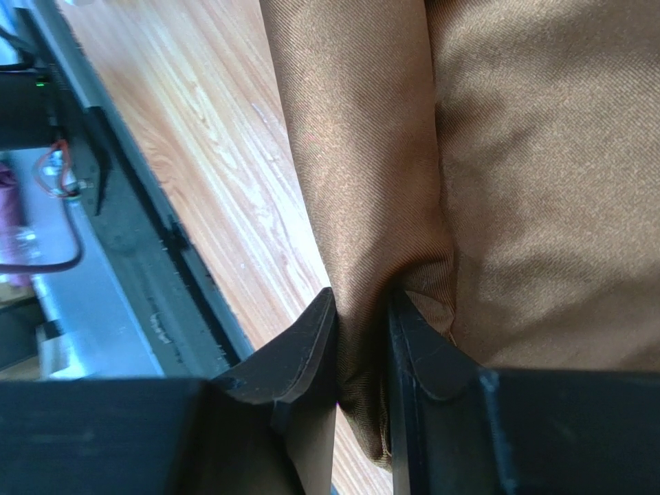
Question: From the tips of the fingers, how far is it to the napkin at (591, 155)?
Options: 8.1 cm | 0.8 cm | 1.7 cm | 3.7 cm
Answer: 8.1 cm

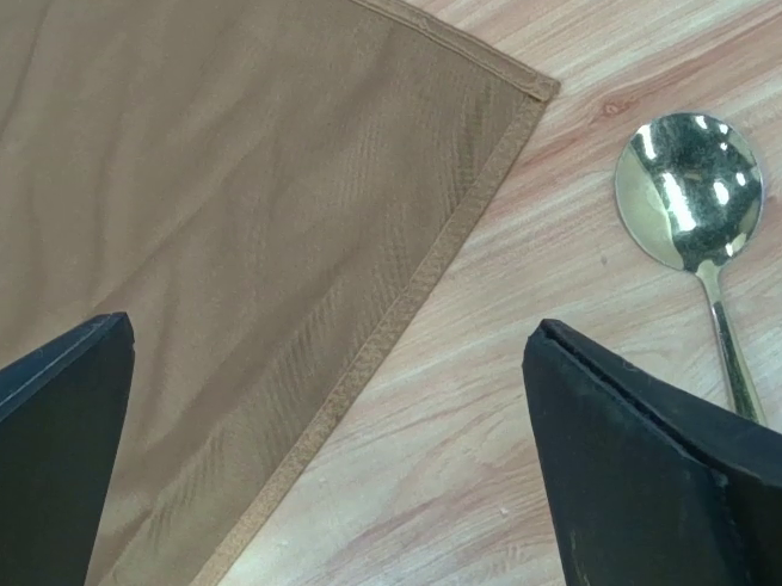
Question: From the tips of the fingers, how far is it to the glossy green-handled spoon at (689, 180)?
Options: 14.5 cm | 8.9 cm
Answer: 14.5 cm

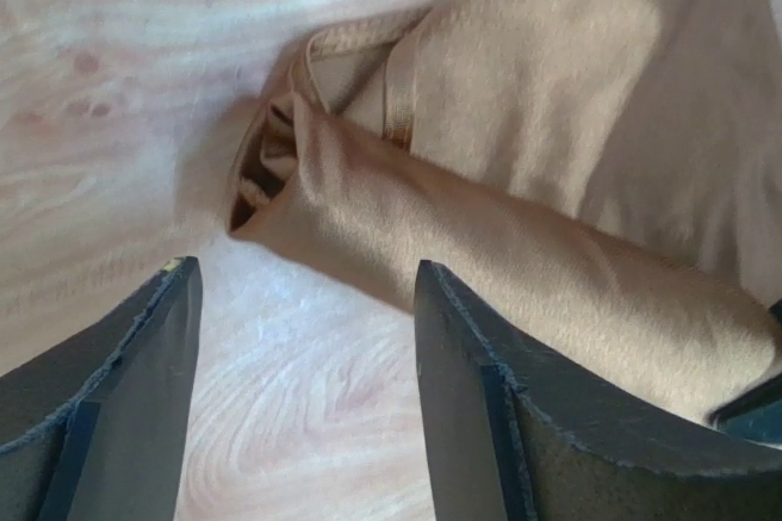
Question: From the tips of the fingers, how far is it to the napkin at (594, 143)?
Options: 20.3 cm | 13.7 cm | 30.0 cm | 44.4 cm
Answer: 13.7 cm

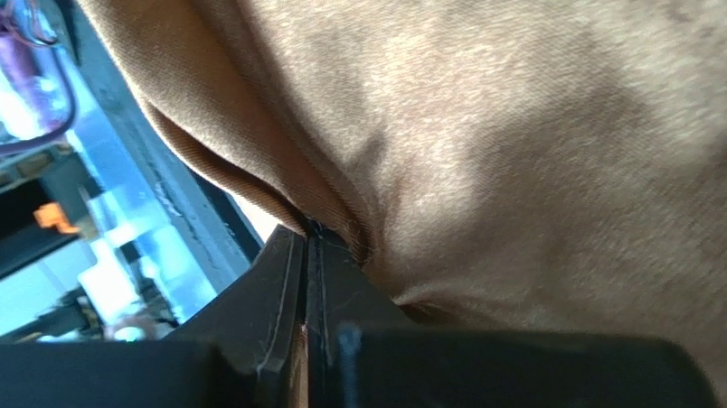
Question: From the tips of the fingers, how far is it to the napkin at (578, 109)?
Options: 8.6 cm | 14.6 cm | 24.6 cm | 41.5 cm
Answer: 8.6 cm

